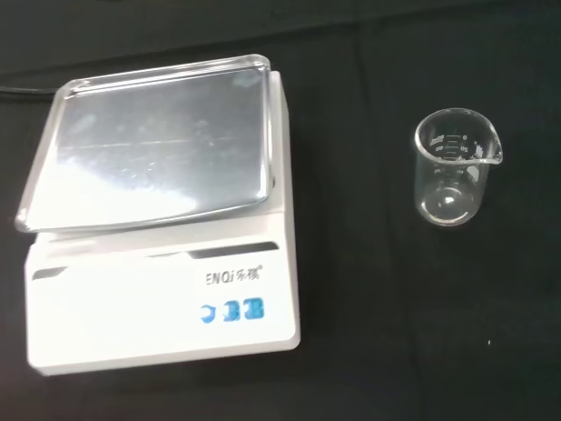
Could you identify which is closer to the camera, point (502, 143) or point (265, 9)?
point (502, 143)

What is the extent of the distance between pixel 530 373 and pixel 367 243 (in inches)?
5.54

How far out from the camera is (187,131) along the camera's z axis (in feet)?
1.412

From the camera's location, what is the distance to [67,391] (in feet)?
1.284

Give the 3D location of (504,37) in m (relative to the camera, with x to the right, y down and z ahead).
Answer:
(0.218, -0.169, 0.545)

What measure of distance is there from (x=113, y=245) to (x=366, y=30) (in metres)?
0.351

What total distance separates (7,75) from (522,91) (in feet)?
1.752

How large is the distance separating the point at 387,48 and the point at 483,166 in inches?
9.19

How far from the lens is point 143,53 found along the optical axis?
61.2 cm

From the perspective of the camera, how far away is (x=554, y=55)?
0.520 meters

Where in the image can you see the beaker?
[454, 167]

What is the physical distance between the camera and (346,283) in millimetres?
410

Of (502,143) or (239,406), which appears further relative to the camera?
(502,143)

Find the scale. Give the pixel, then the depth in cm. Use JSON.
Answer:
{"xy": [156, 217], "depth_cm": 38.6}

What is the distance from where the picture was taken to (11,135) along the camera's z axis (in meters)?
0.561

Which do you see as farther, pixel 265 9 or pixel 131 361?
pixel 265 9

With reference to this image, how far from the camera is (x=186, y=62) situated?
23.35 inches

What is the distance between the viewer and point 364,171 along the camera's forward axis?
470mm

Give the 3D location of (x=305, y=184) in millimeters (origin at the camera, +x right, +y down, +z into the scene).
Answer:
(21, -22, 471)
